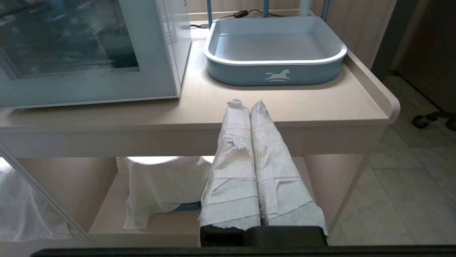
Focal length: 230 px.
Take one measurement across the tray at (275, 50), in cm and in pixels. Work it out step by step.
Real size ≈ 33.4 cm
Edge pixels: (204, 53), (346, 49)
Size in pixels = sqrt((346 - 204)^2 + (53 - 49)^2) = 142 px
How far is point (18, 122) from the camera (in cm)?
47.4
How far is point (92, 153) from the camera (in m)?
0.51
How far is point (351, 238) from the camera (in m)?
1.14
